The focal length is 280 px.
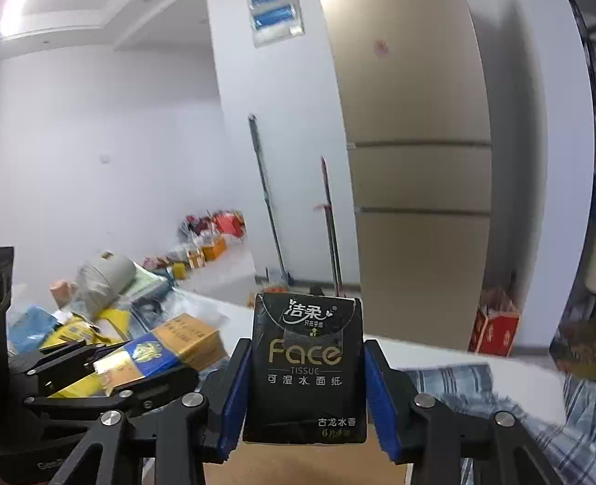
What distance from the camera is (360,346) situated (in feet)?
0.35

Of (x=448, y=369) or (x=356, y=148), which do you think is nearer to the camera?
(x=448, y=369)

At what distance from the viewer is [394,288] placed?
1.13 metres

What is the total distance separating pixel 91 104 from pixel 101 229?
3.842ft

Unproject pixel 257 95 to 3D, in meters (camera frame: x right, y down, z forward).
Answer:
(-0.246, -0.905, 1.566)

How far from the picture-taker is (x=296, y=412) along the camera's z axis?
3.55 inches

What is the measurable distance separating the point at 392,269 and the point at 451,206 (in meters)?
0.35

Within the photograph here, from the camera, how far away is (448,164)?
2.772 feet

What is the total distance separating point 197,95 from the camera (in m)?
2.89

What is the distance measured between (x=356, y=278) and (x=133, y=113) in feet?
8.36

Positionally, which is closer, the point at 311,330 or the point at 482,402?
the point at 311,330

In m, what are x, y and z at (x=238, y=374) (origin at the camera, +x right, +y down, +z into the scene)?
(-0.020, 0.044, 0.086)

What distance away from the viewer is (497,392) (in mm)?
247

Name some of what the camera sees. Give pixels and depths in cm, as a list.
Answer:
- black Face tissue pack (306,367): 9.9 cm
- grey roll (103,279): 50.3 cm
- cigarette pack (158,348): 16.4 cm

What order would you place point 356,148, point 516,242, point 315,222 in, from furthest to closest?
point 315,222 > point 516,242 > point 356,148

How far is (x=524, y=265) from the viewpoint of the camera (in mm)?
971

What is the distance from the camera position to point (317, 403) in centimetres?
9.2

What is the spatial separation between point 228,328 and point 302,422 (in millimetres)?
410
